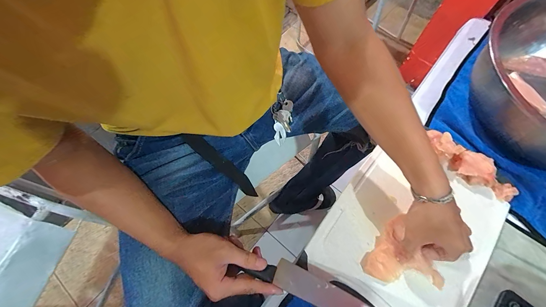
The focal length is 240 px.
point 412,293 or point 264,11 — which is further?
point 412,293

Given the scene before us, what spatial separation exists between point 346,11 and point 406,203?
320 millimetres

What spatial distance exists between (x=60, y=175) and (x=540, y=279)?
72.3 centimetres

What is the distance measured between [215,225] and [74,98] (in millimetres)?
278

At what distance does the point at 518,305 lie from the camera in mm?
352

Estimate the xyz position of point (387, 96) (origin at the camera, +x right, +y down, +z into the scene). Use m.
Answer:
(0.146, -0.073, 0.308)

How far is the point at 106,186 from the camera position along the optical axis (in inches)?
13.47

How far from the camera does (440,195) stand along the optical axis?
305 mm

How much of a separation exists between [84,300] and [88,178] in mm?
750

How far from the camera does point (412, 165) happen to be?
31.6cm

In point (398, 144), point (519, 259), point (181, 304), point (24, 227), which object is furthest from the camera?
point (24, 227)

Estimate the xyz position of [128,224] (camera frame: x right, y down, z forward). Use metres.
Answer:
(-0.199, 0.098, 0.333)

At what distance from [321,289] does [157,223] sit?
24.4 centimetres

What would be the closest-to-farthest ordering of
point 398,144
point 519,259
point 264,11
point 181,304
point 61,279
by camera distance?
point 264,11, point 398,144, point 181,304, point 519,259, point 61,279

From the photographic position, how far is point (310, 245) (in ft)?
1.291

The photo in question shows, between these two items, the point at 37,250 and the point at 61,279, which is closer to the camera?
the point at 37,250

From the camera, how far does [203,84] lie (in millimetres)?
283

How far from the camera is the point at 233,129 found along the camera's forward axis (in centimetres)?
38.7

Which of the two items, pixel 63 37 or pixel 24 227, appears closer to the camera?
pixel 63 37

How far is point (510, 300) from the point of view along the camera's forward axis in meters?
0.358

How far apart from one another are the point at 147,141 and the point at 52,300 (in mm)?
810

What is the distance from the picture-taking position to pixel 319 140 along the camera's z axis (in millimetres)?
654

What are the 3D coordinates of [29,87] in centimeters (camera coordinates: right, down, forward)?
(-21.1, -5.7, 20.9)
